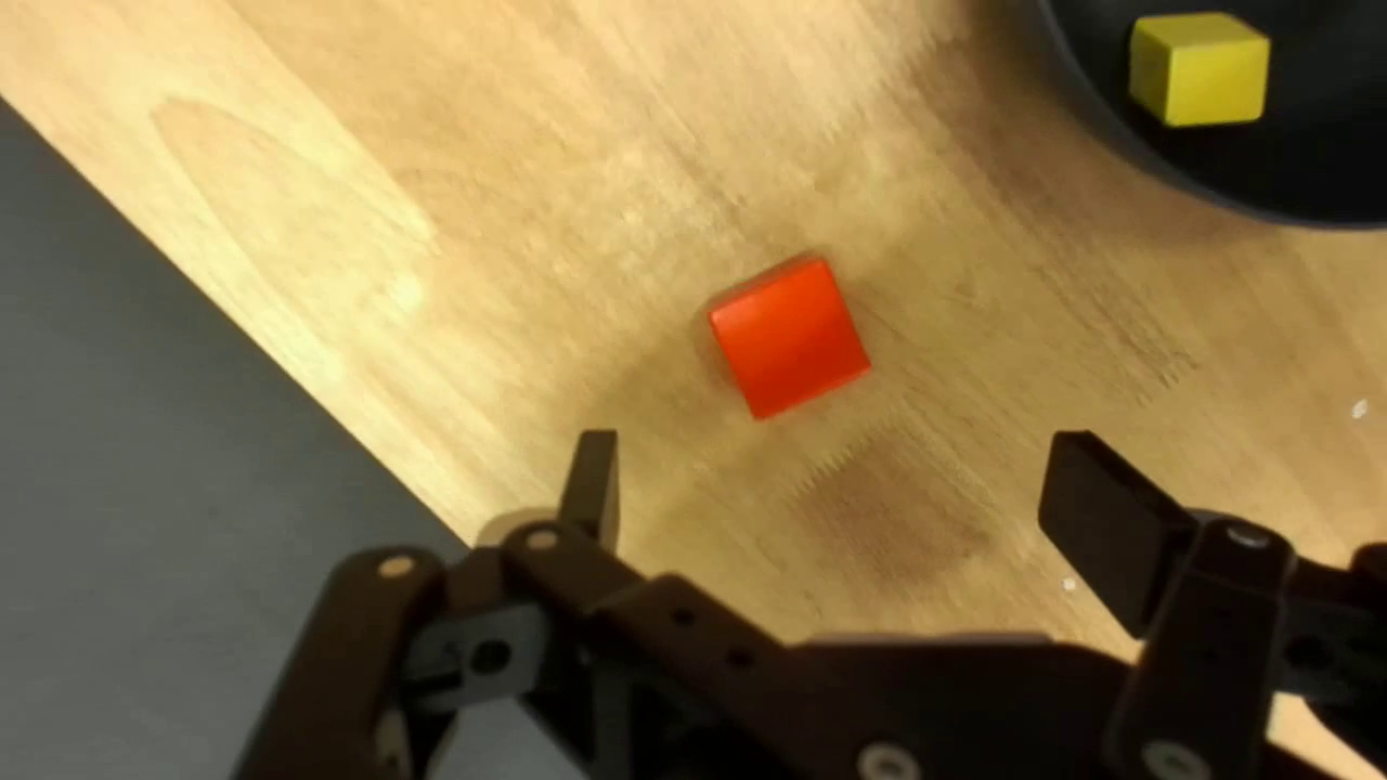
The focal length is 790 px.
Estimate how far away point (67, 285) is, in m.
0.26
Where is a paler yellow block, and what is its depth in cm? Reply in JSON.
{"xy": [1201, 55], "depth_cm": 21.0}
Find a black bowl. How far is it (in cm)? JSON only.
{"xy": [1293, 166], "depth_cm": 21.2}
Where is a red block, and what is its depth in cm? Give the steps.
Pixel: (782, 323)
Edge pixels: (761, 277), (816, 396)
Size in pixels = sqrt((816 - 761)**2 + (396 - 277)**2) = 131 px
Real size ~ 3.8 cm
Depth = focal length * real size / size in pixels = 790 * 3.8 / 131 = 22.9 cm
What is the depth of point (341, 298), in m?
0.26
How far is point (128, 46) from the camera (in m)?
0.24
